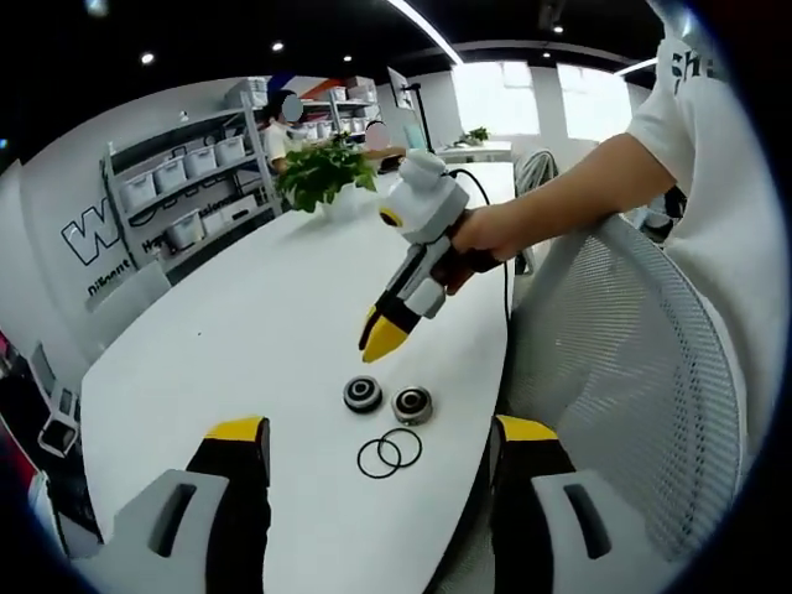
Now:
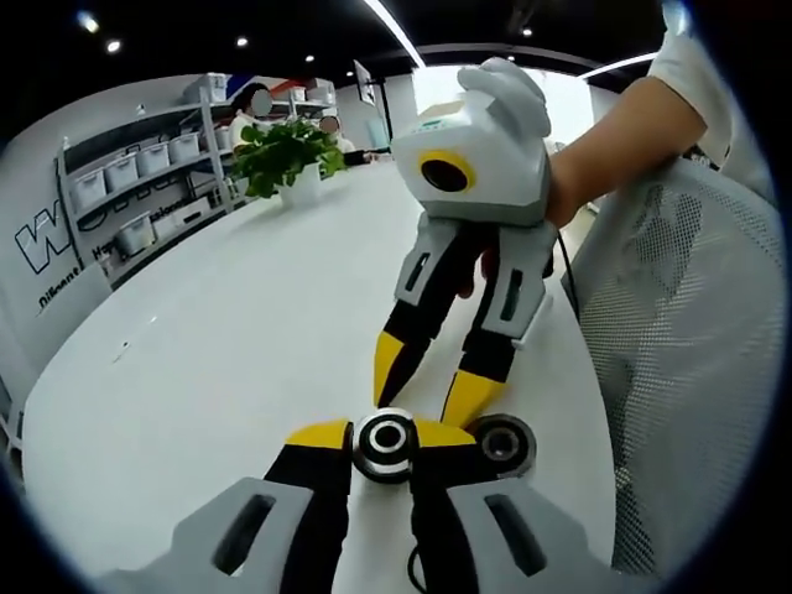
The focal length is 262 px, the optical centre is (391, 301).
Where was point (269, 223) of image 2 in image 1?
[311, 234]
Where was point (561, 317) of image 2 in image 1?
[495, 334]
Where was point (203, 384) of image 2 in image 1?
[266, 359]
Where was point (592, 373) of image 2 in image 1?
[498, 375]
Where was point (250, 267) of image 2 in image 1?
[297, 278]
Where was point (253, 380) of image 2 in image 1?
[298, 357]
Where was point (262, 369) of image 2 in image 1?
[304, 351]
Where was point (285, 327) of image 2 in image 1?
[320, 326]
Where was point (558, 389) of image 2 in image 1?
[467, 380]
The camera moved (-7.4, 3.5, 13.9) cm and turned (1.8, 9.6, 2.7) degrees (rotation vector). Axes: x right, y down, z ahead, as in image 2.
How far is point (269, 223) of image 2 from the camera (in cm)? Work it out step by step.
Same point in image 1: (311, 234)
Lens distortion: too large to triangulate
Estimated depth ≈ 65.4 cm
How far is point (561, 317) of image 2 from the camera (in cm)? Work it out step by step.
Same point in image 1: (495, 334)
Lens distortion: too large to triangulate
Estimated depth ≈ 20.7 cm
